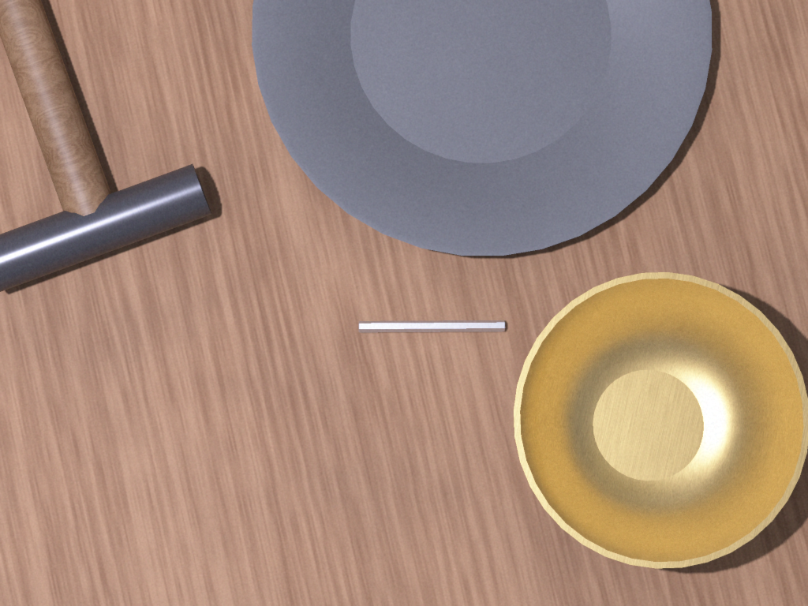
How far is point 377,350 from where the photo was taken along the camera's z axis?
993 mm

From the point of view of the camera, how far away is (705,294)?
3.137 ft

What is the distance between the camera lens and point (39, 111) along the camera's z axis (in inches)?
38.65

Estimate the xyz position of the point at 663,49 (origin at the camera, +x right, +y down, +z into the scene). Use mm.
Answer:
(129, -126, 1000)

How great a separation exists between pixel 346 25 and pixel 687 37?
170 mm

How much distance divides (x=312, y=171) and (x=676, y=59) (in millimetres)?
189

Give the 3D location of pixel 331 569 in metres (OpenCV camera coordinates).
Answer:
(-0.035, 0.130, 0.980)

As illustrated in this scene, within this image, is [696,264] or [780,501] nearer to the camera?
[780,501]

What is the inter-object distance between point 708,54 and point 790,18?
5.3cm

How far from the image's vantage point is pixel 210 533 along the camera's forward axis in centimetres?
98.2

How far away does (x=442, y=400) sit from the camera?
99.1 centimetres

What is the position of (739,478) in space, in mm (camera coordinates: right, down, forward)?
(162, 85, 971)

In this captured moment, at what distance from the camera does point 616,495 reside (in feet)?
3.214

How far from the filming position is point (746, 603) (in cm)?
98.0

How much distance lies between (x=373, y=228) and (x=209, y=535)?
17.0 cm

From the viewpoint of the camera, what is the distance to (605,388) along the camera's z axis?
0.988m

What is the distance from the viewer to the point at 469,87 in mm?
1005

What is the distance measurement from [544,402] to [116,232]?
0.729 ft

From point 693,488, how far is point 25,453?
326 mm
